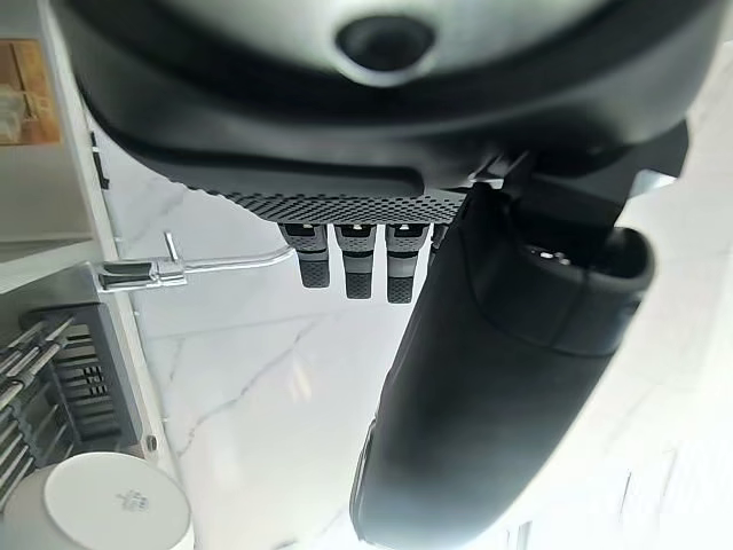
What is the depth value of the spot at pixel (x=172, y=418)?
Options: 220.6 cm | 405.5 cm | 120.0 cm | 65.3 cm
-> 65.3 cm
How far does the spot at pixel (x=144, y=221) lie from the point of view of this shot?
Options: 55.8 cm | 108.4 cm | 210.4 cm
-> 55.8 cm
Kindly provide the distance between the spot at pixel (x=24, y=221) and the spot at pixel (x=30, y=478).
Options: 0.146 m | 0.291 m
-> 0.291 m
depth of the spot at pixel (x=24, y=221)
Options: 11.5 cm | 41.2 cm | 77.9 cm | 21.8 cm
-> 41.2 cm
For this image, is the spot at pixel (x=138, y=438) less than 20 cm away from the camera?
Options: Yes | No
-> No
